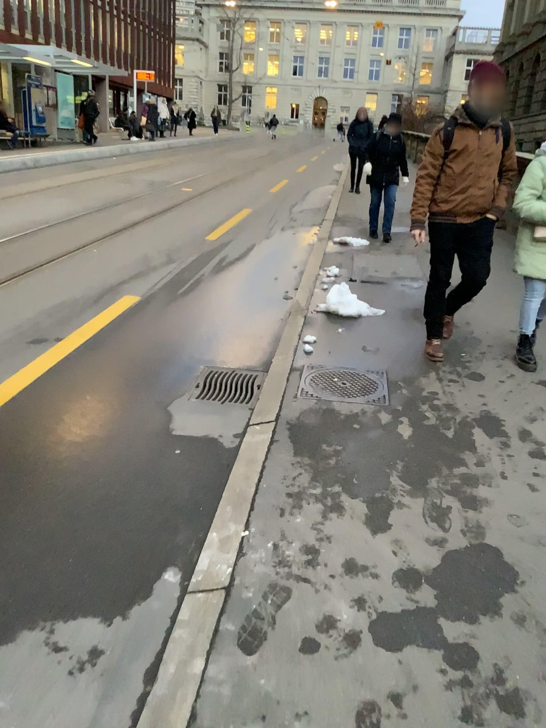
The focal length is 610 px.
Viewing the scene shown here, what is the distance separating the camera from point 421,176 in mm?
3768

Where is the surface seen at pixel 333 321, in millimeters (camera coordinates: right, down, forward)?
(473, -270, 4707)

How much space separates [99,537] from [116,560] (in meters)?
0.16

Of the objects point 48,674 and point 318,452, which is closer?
point 48,674

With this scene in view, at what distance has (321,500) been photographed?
2463 millimetres

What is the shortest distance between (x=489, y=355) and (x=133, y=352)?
243cm

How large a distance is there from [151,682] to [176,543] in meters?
0.62

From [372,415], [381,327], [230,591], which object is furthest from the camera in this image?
[381,327]

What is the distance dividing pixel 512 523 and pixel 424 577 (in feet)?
1.66

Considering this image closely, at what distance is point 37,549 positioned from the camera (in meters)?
2.24

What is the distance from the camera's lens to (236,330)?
4.70 metres

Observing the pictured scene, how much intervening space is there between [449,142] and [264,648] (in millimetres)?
3081

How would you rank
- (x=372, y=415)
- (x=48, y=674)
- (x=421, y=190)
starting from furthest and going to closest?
(x=421, y=190)
(x=372, y=415)
(x=48, y=674)

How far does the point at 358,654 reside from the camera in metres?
1.74

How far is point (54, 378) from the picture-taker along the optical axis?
3.71 m

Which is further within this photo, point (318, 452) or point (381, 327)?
point (381, 327)

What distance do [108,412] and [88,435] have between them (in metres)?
0.26

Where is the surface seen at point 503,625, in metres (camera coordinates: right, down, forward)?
(0.71, 0.83, 1.87)

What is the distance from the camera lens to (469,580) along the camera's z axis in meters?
2.05

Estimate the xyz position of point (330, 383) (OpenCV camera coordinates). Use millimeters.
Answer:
(345, 166, 3600)

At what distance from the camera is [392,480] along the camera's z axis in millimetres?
2615

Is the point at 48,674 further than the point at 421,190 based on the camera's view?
No

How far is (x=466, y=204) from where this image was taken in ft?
12.1
